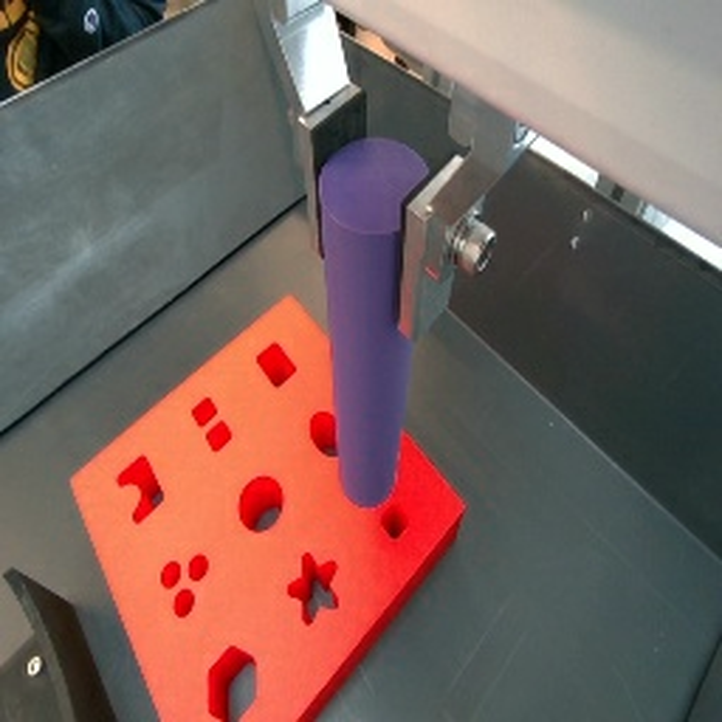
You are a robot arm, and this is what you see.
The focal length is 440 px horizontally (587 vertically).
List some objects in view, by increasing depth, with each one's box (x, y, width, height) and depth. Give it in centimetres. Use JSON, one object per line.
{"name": "black plastic bracket", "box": [0, 570, 116, 152], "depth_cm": 28.7}
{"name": "red board with holes", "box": [73, 299, 390, 423], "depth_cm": 31.7}

